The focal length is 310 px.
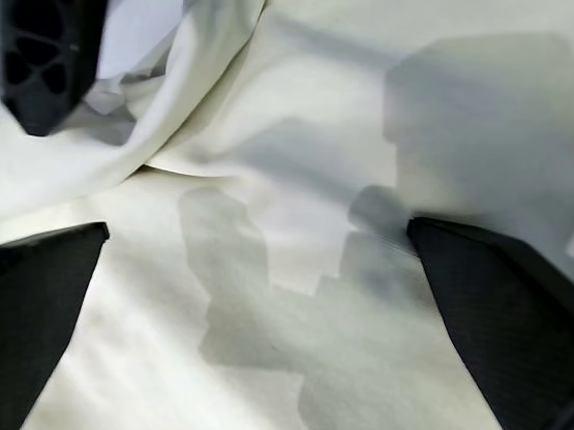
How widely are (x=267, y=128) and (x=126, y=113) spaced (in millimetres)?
69

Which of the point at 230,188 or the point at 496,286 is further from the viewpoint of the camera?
the point at 230,188

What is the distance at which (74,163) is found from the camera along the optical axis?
0.121 metres

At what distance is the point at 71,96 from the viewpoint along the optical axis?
8.8cm

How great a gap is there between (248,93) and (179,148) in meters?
0.031

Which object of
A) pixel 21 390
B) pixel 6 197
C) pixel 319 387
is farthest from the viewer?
pixel 6 197

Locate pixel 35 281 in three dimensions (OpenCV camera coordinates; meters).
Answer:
(-0.054, 0.014, 0.066)

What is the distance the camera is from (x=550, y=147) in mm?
81

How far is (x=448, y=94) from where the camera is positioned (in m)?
0.091

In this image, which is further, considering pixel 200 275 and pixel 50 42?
pixel 200 275

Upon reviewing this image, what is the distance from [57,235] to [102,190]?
0.151ft

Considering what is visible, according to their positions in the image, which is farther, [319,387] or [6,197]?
[6,197]

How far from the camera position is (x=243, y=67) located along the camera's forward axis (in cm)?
10.9

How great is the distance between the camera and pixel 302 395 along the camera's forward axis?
0.283 ft

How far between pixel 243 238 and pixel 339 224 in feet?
0.109

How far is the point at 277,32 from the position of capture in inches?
4.14

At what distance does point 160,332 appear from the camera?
0.105 metres

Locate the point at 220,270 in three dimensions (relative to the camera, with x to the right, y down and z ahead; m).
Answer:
(-0.023, 0.019, 0.105)

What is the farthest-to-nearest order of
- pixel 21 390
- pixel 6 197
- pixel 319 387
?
1. pixel 6 197
2. pixel 319 387
3. pixel 21 390

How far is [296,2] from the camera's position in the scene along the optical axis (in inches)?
4.30

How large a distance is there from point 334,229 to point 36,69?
0.290 feet

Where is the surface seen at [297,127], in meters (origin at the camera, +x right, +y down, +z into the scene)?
(0.003, -0.027, 0.098)

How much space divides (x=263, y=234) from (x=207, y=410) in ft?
0.191
